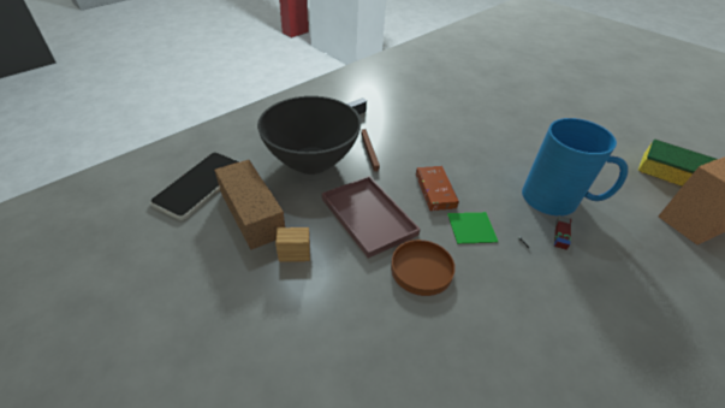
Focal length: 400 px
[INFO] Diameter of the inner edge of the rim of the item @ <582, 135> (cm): 8.2
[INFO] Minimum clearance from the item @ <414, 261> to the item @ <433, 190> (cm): 7.4
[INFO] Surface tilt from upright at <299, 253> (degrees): 0
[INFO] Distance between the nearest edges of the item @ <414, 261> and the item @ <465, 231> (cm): 3.2
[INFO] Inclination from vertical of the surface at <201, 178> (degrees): 90
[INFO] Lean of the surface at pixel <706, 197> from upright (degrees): 0
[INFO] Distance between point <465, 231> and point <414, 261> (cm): 10.0
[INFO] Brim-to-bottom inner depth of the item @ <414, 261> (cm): 1.1
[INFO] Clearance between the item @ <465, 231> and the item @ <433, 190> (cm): 0.9
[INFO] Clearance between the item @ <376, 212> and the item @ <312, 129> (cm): 3.5
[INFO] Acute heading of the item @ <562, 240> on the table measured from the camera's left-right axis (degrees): 69
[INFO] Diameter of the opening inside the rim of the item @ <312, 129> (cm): 15.6
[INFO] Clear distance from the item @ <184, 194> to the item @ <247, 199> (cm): 0.8
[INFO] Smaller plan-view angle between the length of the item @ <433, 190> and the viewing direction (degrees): 12
